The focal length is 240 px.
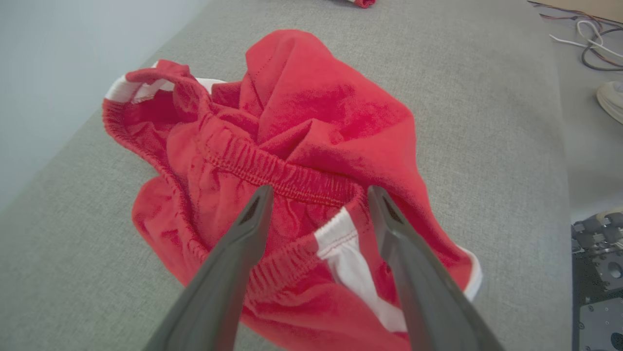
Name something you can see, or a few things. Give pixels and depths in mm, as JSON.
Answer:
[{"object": "crumpled red shorts", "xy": [301, 122], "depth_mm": 126}]

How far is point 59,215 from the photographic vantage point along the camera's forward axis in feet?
0.58

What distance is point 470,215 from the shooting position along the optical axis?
166 mm

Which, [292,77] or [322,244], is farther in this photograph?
[292,77]

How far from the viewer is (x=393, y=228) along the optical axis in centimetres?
8.2

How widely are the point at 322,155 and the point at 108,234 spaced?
0.541 ft

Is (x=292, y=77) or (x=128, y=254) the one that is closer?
(x=292, y=77)

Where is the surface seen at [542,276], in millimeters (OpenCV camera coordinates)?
(156, 72, 150)

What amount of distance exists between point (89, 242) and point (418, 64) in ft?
1.06

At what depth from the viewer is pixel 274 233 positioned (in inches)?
4.36

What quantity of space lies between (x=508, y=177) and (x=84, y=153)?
0.36 meters

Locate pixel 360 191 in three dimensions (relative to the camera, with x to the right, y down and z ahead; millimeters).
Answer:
(24, 11, 111)

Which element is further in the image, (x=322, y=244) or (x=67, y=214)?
(x=67, y=214)

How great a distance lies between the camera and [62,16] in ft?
0.97

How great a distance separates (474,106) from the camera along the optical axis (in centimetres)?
21.8

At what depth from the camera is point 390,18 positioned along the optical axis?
0.29m

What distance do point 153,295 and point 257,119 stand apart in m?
0.12

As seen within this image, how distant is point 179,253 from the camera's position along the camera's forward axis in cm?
12.6
